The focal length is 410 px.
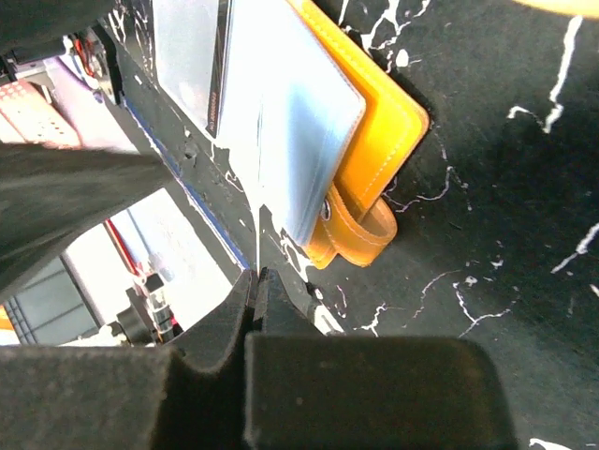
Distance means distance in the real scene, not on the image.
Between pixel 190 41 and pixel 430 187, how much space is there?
0.429 feet

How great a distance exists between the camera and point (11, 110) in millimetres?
713

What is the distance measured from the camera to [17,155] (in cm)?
7.7

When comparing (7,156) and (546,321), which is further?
(546,321)

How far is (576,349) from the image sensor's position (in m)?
0.12

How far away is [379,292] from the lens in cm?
18.1

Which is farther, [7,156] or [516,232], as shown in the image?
[516,232]

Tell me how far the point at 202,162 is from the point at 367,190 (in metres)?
0.17

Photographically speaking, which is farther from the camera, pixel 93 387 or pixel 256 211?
pixel 256 211

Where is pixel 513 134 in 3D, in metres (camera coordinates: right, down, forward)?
(0.053, -0.022, 0.103)

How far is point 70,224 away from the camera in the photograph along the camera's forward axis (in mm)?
99

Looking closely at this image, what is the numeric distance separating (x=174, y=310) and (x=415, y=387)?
76.3 centimetres

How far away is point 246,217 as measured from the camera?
10.45 inches

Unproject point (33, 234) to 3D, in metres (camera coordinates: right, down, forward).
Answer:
(-0.065, 0.002, 0.095)

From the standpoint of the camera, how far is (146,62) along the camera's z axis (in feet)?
0.91

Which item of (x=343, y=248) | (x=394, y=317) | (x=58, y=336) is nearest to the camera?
(x=343, y=248)

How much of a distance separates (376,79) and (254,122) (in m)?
0.07

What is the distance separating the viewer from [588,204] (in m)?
0.10

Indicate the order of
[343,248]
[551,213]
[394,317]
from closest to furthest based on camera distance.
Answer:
[551,213]
[343,248]
[394,317]

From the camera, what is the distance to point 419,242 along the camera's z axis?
14.6 centimetres

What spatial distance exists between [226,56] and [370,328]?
5.60 inches

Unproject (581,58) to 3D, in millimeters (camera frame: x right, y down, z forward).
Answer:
(57, -34, 85)

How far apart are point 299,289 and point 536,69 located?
0.592 feet
